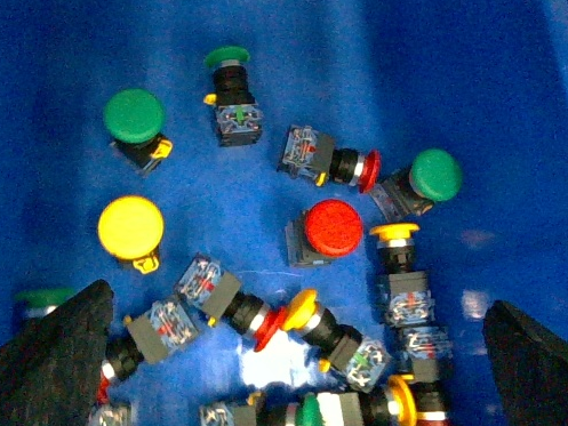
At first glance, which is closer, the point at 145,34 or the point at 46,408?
the point at 46,408

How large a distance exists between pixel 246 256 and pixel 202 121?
0.11 m

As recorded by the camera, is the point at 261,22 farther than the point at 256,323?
Yes

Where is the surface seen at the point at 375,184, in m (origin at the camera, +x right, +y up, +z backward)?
(0.071, 0.022, -0.359)

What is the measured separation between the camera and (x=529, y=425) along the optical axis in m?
0.09

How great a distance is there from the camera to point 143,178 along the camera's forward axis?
326mm

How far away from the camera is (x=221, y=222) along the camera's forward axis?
331mm

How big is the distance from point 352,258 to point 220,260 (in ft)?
0.33

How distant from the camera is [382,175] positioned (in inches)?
14.94

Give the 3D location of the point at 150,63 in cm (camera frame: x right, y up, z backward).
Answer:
(-10.8, 12.1, -36.0)

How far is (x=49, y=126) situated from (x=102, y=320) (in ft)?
0.92

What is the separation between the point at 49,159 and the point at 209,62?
0.14 meters

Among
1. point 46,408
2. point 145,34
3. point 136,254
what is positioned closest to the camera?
point 46,408

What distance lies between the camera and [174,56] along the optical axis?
36.7cm

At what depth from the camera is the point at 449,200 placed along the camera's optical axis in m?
0.33

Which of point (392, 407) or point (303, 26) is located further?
point (303, 26)

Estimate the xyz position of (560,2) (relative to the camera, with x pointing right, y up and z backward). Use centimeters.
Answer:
(14.9, 11.4, -25.2)

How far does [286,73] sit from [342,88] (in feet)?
0.17

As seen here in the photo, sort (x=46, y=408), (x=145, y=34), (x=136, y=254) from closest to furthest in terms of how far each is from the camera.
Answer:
(x=46, y=408)
(x=136, y=254)
(x=145, y=34)

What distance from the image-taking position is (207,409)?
275 millimetres

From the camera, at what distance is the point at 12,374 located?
0.07m

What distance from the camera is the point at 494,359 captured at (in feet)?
0.33

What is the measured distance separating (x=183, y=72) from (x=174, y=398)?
244 mm
